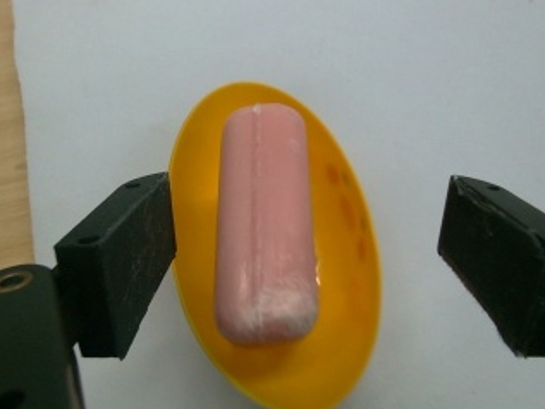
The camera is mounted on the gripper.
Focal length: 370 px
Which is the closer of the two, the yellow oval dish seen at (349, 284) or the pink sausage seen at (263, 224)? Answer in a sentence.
Looking at the yellow oval dish seen at (349, 284) and the pink sausage seen at (263, 224), the camera sits closer to the pink sausage.
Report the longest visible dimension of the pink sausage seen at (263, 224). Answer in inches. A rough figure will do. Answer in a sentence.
Lengthwise, the pink sausage seen at (263, 224) comes in at around 3 in.
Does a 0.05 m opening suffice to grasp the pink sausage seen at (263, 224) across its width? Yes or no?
yes
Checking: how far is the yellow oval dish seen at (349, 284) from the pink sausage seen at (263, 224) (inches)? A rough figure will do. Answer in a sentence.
The direct distance between the yellow oval dish seen at (349, 284) and the pink sausage seen at (263, 224) works out to 2 in.
